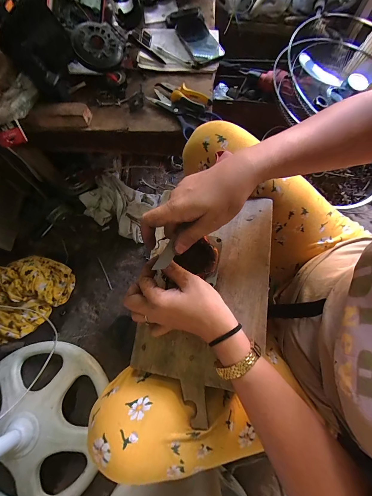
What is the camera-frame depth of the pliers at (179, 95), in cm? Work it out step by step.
Edge pixels: (154, 90), (209, 97)
Real span across the line of sight ≈ 13.8 cm
Apparent span = sqrt((209 - 154)^2 + (97 - 90)^2) = 55 px
Focal length ≈ 230 px
Distance = focal length * real span / apparent span = 230 * 13.8 / 55 = 57.7 cm
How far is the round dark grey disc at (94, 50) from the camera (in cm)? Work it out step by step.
Edge pixels: (71, 45), (125, 45)
Real span across the line of sight ≈ 13.4 cm
Apparent span = 125 - 71 = 54 px
Distance = focal length * real span / apparent span = 230 * 13.4 / 54 = 57.1 cm
